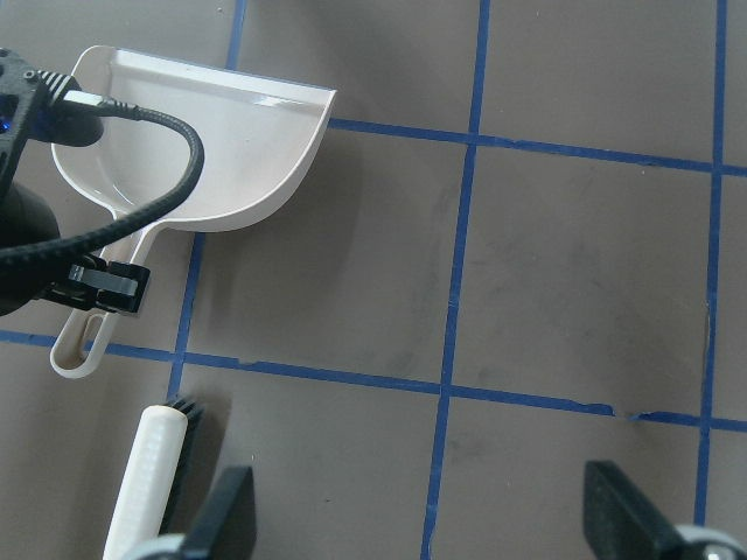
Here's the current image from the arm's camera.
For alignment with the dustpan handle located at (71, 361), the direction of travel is left.
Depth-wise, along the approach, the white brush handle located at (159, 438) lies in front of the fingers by twenty-six centimetres.
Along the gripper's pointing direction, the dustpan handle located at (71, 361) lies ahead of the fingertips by twenty-three centimetres.
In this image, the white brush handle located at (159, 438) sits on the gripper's left.
